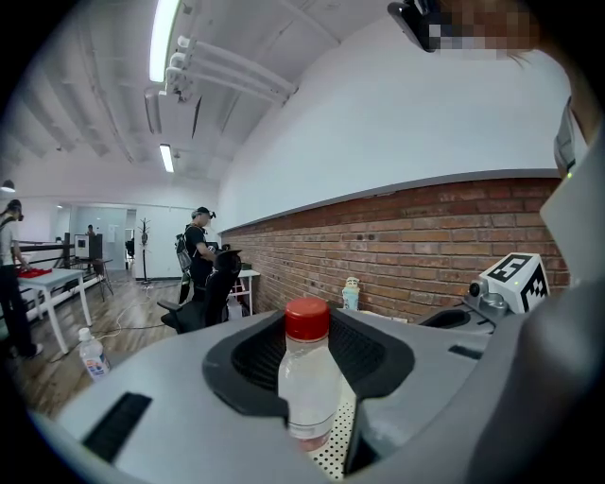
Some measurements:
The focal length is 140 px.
nearest to cam (the person @ 198,250|the brick wall @ 424,246) = brick wall
more distant of the spot at pixel 354,164 / the spot at pixel 222,318 = spot at pixel 222,318
the spot at pixel 318,154 depth (from camera) (meters) = 0.903
deeper object, the spot at pixel 250,193 vs the spot at pixel 192,142 = spot at pixel 192,142
viewer distance to the spot at pixel 276,151 (meters) = 1.339
Distance (the spot at pixel 192,142, the brick wall @ 424,246) (meters) = 3.924
